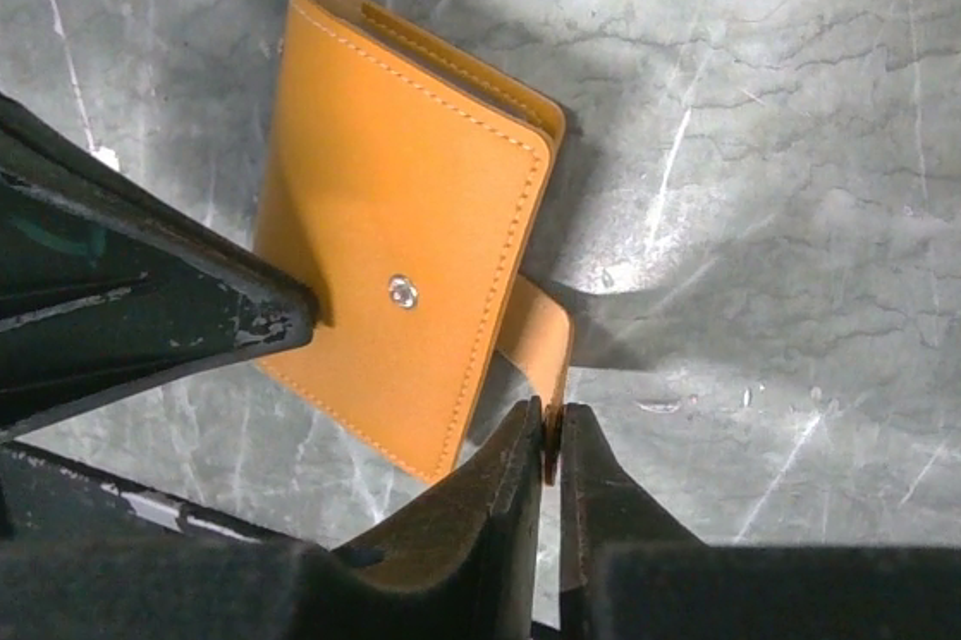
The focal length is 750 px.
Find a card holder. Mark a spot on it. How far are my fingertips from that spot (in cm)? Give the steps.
Where the fingertips would meet: pixel (551, 415), depth ≈ 14.9 cm
Card holder: pixel (413, 140), depth ≈ 15.8 cm
Ahead = object depth - fingertip depth = 15.8 - 14.9 = 0.9 cm
Right of the fingertips ≈ -3.0 cm
Down from the fingertips ≈ -5.7 cm
Distance = sqrt(ahead^2 + right^2 + down^2) = sqrt(0.9^2 + (-3.0)^2 + (-5.7)^2) = 6.5 cm
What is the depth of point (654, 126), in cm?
15.4
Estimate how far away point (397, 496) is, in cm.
23.1
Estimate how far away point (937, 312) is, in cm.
14.3
